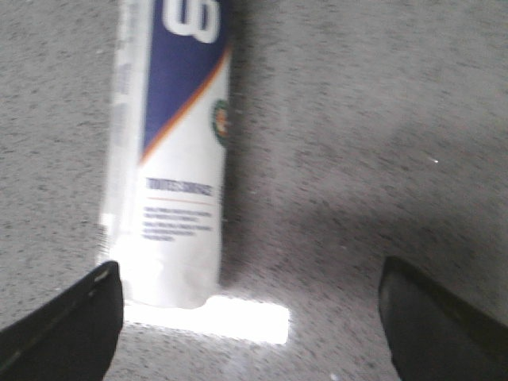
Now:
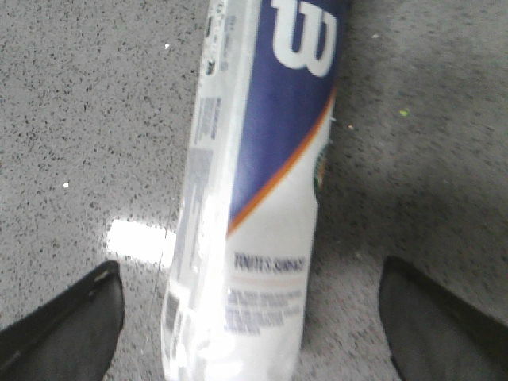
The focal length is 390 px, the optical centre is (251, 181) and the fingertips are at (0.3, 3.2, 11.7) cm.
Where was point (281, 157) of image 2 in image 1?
[179, 102]
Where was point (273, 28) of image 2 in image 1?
[165, 7]
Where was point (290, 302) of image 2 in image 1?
[201, 220]
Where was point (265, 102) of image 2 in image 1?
[163, 62]
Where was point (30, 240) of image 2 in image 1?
out of view
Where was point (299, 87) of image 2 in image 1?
[191, 50]
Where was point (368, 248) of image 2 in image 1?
[277, 193]
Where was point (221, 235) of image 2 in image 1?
[133, 164]
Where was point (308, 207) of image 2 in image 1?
[209, 144]
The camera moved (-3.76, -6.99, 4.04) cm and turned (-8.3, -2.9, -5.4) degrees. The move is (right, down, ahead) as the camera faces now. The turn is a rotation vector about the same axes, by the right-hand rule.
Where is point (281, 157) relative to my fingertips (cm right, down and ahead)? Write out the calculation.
Same point in image 1: (179, 102)
Lens distortion: small
Without the rotation = (179, 102) rotated by (8.3, 2.9, 5.4) degrees = (207, 36)
Parallax in y = 36 - 157 = -121 px
Pixels from centre = 36 - 181 = -145 px
Depth = (focal length * move down - pixels from centre * move ahead) / parallax = (390 * (-6.99) - (-145) * 4.04) / (-121) = (-2726.1 - (-585.8)) / (-121) = -2140.3 / (-121) = 17.7 cm
Right of the camera = (x - centre x) * depth / focal length = (281 - 251) * 17.7 / 390 = 1.4 cm
Down from the camera = (y - centre y) * depth / focal length = (157 - 181) * 17.7 / 390 = -1.1 cm
Offset = (right, down, depth) - fingertips = (1.4, -1.1, 17.7) - (0.3, 3.2, 11.7) = (1.1, -4.3, 6.0) cm
If I closed now, would that point be between the fingertips? no
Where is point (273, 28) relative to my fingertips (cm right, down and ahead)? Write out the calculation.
Same point in image 1: (165, 7)
Lens distortion: small
Without the rotation = (165, 7) rotated by (8.3, 2.9, 5.4) degrees = (200, -71)
Parallax in y = -71 - 28 = -99 px
Pixels from centre = -71 - 181 = -252 px
Depth = (focal length * move down - pixels from centre * move ahead) / parallax = (390 * (-6.99) - (-252) * 4.04) / (-99) = (-2726.1 - (-1018.08)) / (-99) = -1708.02 / (-99) = 17.3 cm
Right of the camera = (x - centre x) * depth / focal length = (273 - 251) * 17.3 / 390 = 1.0 cm
Down from the camera = (y - centre y) * depth / focal length = (28 - 181) * 17.3 / 390 = -6.8 cm
Offset = (right, down, depth) - fingertips = (1.0, -6.8, 17.3) - (0.3, 3.2, 11.7) = (0.7, -10.0, 5.6) cm
If I closed now, would that point be between the fingertips? no
